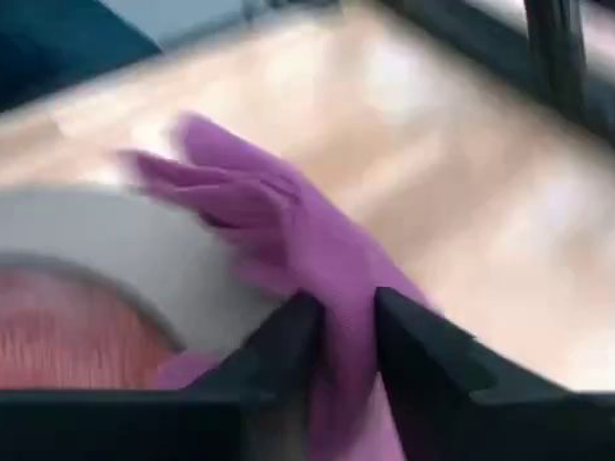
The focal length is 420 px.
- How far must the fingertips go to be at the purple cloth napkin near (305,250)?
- I estimate 1.8 cm.
